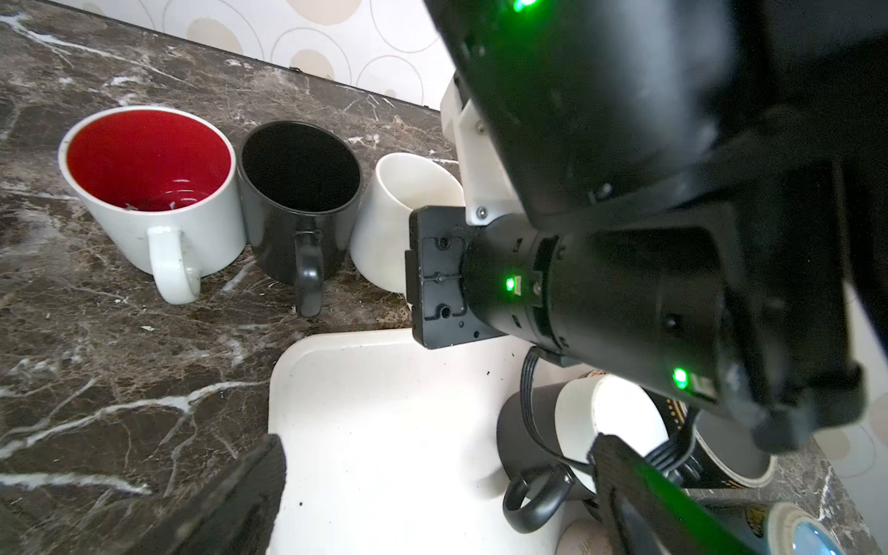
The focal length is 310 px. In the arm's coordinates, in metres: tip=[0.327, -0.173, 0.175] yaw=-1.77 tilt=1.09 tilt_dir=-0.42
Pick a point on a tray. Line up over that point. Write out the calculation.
Tray: at (384, 408)
Where the gripper would land: (348, 480)
Gap right in the picture ~ 0.021 m
Gap up in the picture ~ 0.047 m
Picture right, in the arm's axes = (cos(yaw), sin(yaw)) = (cos(-1.77), sin(-1.77)) = (-0.198, -0.980)
Picture up, in the arm's axes = (-sin(yaw), cos(yaw)) = (0.980, -0.198)
Move = gap right * picture right + gap up * picture up = 0.021 * (-0.198, -0.980) + 0.047 * (0.980, -0.198) = (0.042, -0.030) m
New position = tip + move = (0.327, -0.173) + (0.042, -0.030) = (0.369, -0.203) m
Distance to move = sqrt(0.042**2 + (-0.030)**2) = 0.052 m
Lined up before the move (within 0.02 m)? 0.052 >= 0.02, so no
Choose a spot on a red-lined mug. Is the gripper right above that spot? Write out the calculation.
Red-lined mug: at (149, 192)
Where the gripper would land: (348, 480)
Gap right in the picture ~ -0.180 m
Gap up in the picture ~ 0.174 m
Picture right, in the arm's axes = (cos(yaw), sin(yaw)) = (cos(-1.77), sin(-1.77)) = (-0.198, -0.980)
Picture up, in the arm's axes = (-sin(yaw), cos(yaw)) = (0.980, -0.198)
Move = gap right * picture right + gap up * picture up = -0.180 * (-0.198, -0.980) + 0.174 * (0.980, -0.198) = (0.206, 0.142) m
New position = tip + move = (0.327, -0.173) + (0.206, 0.142) = (0.533, -0.031) m
Distance to move = sqrt(0.206**2 + 0.142**2) = 0.250 m
Lined up (within 0.02 m)? 0.250 >= 0.02, so no
